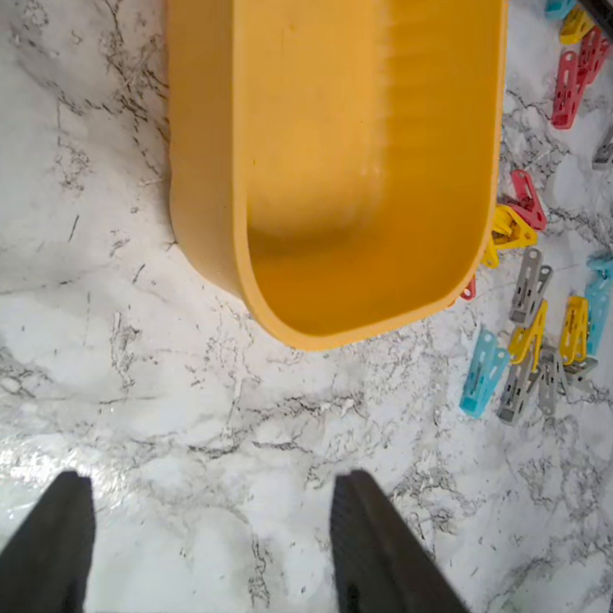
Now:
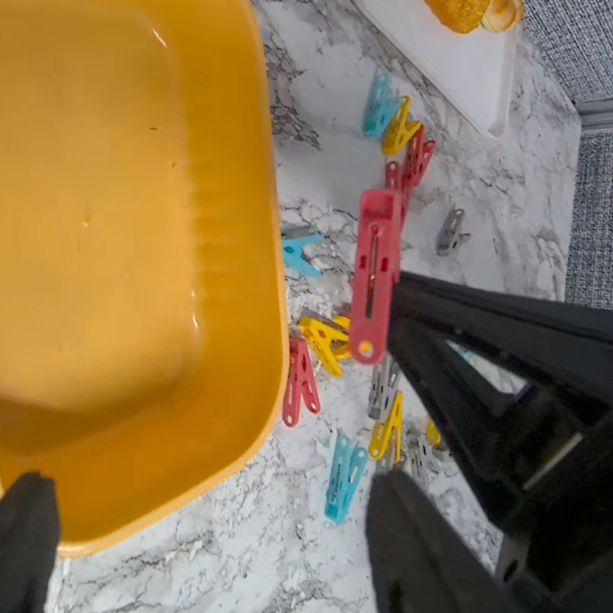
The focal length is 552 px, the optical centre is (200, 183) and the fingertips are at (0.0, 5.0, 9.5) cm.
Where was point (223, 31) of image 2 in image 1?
out of view
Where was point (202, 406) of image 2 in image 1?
[380, 255]
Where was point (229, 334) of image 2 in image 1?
[417, 184]
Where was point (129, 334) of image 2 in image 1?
[313, 167]
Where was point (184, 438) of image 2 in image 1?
[362, 282]
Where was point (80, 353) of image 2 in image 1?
[271, 174]
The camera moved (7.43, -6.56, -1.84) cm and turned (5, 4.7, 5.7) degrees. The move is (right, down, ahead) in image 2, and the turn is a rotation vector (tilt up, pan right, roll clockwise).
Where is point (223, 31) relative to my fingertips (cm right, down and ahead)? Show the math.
Same point in image 1: out of view, so can't triangulate
Depth: about 29.4 cm
Right of the camera: about 1.2 cm
Down from the camera: about -7.6 cm
Offset = (right, down, depth) - fingertips = (1.2, -7.6, 29.4) - (0.0, 5.0, 9.5) = (1.2, -12.6, 19.9) cm
Between the fingers? no
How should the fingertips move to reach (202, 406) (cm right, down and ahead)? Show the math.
Same point in image 1: (380, 255)
Lens distortion: small
With the camera's turn undone = (380, 255) rotated by (-5, -4.7, -5.7) degrees = (342, 286)
Parallax in x = 342 - 202 = 140 px
Pixels from centre = 342 - 200 = 142 px
Depth = (focal length * move right - pixels from centre * move ahead) / parallax = (552 * 7.43 - 142 * (-1.84)) / 140 = (4101.36 - (-261.28)) / 140 = 4362.64 / 140 = 31.2 cm
Right of the camera: about 0.1 cm
Down from the camera: about 11.8 cm
Offset = (right, down, depth) - fingertips = (0.1, 11.8, 31.2) - (0.0, 5.0, 9.5) = (0.1, 6.8, 21.7) cm
Between the fingers? no
